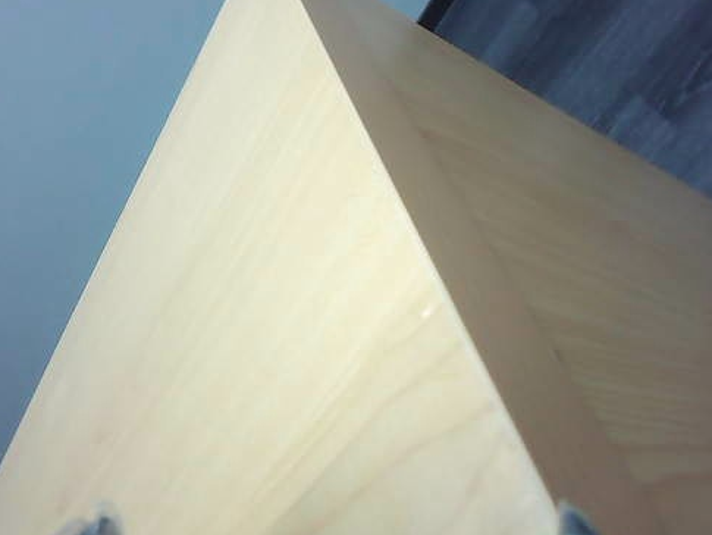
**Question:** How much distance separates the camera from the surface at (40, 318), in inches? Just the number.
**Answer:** 74.7

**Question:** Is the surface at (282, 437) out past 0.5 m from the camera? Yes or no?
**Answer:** no

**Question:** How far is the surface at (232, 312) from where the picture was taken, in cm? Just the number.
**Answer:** 29.8

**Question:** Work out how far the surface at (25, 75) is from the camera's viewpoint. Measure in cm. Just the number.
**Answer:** 146.6

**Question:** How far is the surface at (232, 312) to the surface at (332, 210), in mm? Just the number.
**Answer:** 80

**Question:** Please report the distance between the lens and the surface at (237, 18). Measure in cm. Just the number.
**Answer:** 41.8

